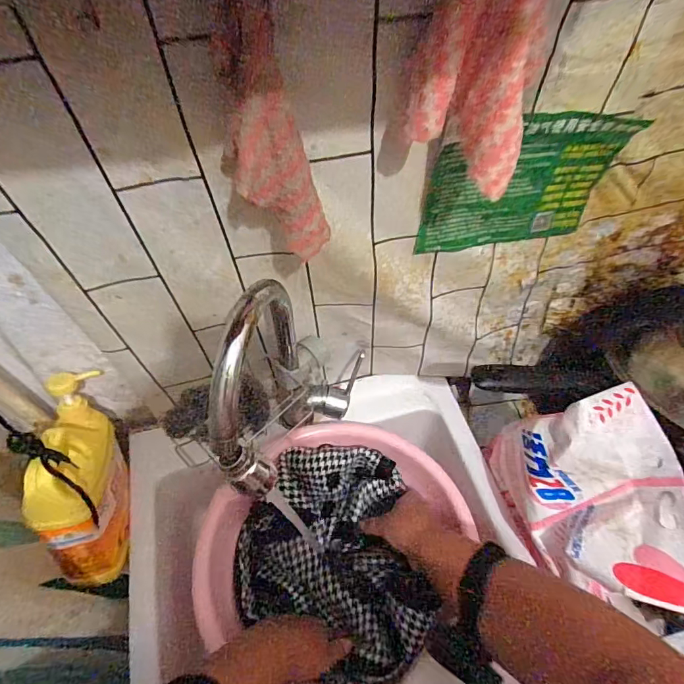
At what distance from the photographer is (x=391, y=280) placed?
20.00 inches

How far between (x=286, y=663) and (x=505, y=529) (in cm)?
31.1

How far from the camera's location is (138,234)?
408 millimetres

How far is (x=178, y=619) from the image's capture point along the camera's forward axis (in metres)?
0.519

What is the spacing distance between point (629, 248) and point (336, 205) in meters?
0.413

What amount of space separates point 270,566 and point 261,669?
12.5 cm

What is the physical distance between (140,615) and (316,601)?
20.8cm

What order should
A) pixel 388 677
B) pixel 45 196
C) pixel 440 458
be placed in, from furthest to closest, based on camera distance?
pixel 440 458 > pixel 388 677 > pixel 45 196

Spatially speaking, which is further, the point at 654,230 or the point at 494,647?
the point at 654,230

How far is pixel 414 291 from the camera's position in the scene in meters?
0.530

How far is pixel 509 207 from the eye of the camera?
47.9cm

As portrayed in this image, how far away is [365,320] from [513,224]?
0.208 meters

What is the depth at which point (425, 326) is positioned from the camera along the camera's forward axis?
0.585 m

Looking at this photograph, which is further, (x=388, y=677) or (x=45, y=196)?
(x=388, y=677)

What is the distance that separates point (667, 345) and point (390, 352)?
1.169ft

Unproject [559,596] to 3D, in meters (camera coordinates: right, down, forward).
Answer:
(0.196, 0.229, 0.390)

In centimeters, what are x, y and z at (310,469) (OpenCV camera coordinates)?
(-4.4, 17.7, 60.9)

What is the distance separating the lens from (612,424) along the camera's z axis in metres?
0.454

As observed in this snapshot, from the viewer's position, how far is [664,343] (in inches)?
22.21

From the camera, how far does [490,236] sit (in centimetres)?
50.4

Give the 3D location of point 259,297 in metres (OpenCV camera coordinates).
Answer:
(-0.071, -0.038, 0.383)

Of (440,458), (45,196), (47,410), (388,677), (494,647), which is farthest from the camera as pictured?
(440,458)
